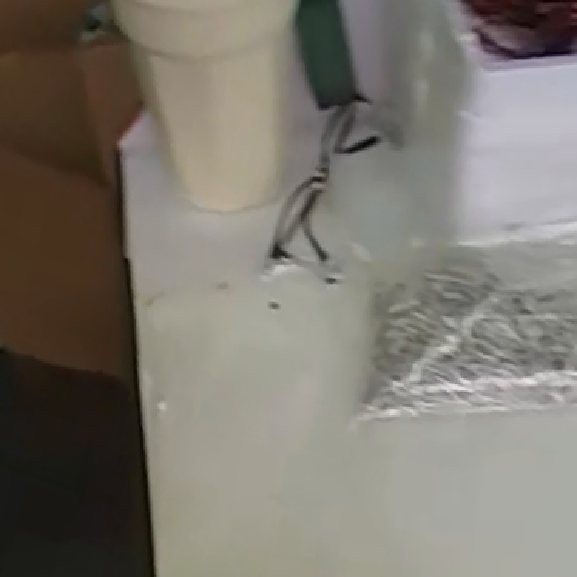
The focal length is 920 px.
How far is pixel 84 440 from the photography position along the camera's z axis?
1041 millimetres

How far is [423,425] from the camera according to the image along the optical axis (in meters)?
0.413

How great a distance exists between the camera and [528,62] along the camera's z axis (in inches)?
15.04

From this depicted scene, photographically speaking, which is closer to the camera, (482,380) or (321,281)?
(482,380)

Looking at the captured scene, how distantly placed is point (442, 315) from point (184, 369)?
0.127m

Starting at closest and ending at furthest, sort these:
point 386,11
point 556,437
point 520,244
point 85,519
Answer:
point 556,437, point 520,244, point 386,11, point 85,519

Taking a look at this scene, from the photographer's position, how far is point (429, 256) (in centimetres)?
45.8

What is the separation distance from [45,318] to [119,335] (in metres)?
0.061

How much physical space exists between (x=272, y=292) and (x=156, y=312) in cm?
6.0

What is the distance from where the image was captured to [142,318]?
1.534 feet

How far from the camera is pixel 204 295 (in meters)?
0.478

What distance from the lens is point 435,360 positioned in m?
0.416

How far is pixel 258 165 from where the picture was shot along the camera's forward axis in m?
0.487

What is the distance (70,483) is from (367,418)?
0.736 metres

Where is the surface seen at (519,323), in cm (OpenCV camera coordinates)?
(10.5, 1.6, 41.7)

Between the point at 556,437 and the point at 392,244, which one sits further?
the point at 392,244

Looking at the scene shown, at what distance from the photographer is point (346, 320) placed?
452mm

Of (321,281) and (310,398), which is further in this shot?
(321,281)

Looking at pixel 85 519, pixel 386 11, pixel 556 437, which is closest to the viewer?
pixel 556 437

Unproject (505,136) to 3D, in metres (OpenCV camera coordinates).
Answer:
(0.097, -0.068, 0.417)

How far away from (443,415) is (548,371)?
0.169 feet

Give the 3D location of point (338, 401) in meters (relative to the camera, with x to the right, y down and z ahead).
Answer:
(0.023, 0.053, 0.423)

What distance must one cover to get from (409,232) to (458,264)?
32 millimetres
